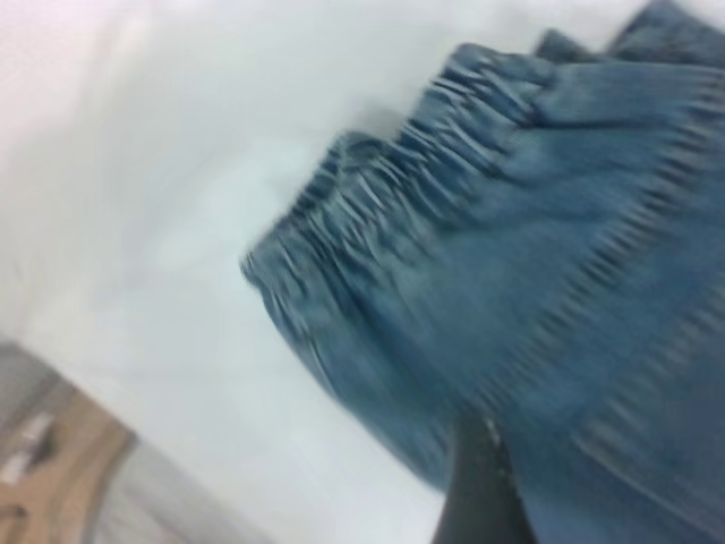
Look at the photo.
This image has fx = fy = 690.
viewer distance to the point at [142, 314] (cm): 37.4
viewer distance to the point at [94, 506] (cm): 39.9
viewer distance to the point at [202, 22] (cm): 34.0
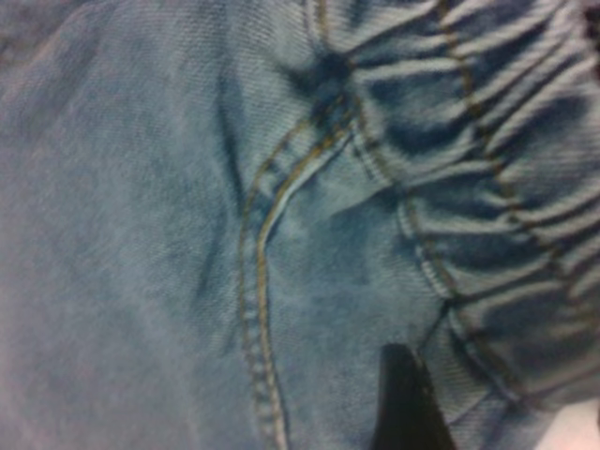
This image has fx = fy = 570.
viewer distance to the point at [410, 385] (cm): 10.3
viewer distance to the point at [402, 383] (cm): 10.4
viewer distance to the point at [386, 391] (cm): 10.4
